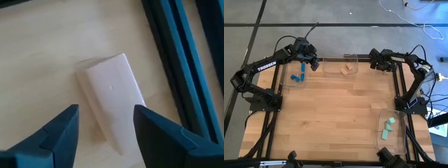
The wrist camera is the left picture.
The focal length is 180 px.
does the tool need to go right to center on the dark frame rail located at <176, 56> yes
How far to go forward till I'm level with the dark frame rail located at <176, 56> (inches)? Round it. 2
